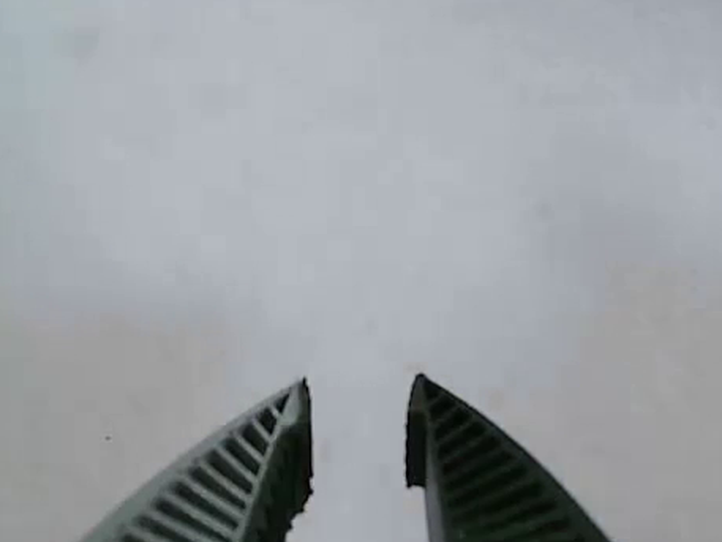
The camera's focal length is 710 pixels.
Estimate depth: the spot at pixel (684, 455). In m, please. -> 0.216 m
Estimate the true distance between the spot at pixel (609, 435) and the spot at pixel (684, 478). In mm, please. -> 24 mm
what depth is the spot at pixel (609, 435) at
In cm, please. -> 21.6 cm
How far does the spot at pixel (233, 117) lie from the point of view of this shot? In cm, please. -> 25.4 cm
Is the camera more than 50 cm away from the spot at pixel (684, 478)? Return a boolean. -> false
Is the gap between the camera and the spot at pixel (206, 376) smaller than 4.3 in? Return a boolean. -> false
